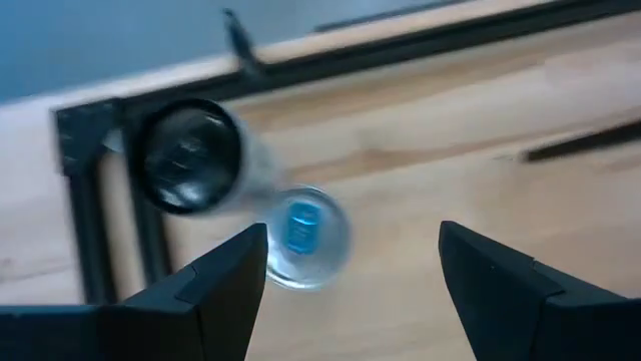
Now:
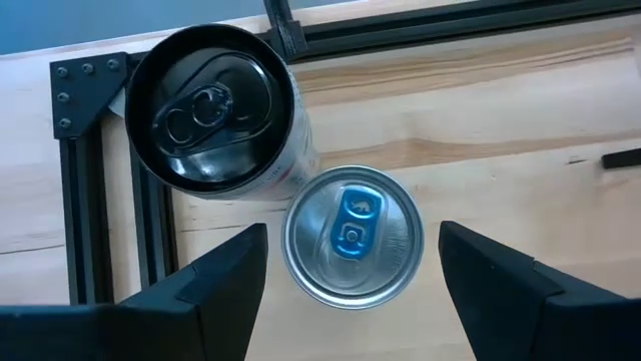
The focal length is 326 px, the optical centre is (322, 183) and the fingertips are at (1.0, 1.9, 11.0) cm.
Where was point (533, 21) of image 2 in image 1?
[461, 44]
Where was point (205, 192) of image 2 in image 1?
[190, 215]
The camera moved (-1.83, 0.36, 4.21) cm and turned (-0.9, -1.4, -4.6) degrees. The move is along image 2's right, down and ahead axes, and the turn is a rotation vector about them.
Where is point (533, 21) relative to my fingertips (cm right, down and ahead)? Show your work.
Match in image 1: (461, 44)
Lens distortion: small
Corrected for the turn = (461, 44) rotated by (0.9, 1.4, 4.6) degrees = (483, 48)
Parallax in x = 483 - 533 = -50 px
Pixels from centre = 483 - 322 = 161 px
Depth = (focal length × move right - pixels from centre × move ahead) / parallax = (326 × (-1.83) - 161 × 4.21) / (-50) = (-596.58 - 677.81) / (-50) = -1274.39 / (-50) = 25.5 cm
Right of the camera ≈ 16.7 cm
Down from the camera ≈ -12.8 cm
From the fingertips = (right, down, depth) - fingertips = (16.7, -12.8, 25.5) - (1.0, 1.9, 11.0) = (15.7, -14.7, 14.5) cm
Between the fingers? no
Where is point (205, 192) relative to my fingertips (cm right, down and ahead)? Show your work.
Match in image 1: (190, 215)
Lens distortion: small
Corrected for the turn = (190, 215) rotated by (0.9, 1.4, 4.6) degrees = (197, 199)
Parallax in x = 197 - 205 = -8 px, too small to triangulate
Depth ≈ 10.1 cm
Right of the camera = (x - centre x) × depth / focal length = (205 - 322) × 10.1 / 326 = -3.6 cm
Down from the camera = (y - centre y) × depth / focal length = (192 - 183) × 10.1 / 326 = 0.3 cm
From the fingertips = (right, down, depth) - fingertips = (-3.6, 0.3, 10.1) - (1.0, 1.9, 11.0) = (-4.6, -1.6, -0.9) cm
Between the fingers? no
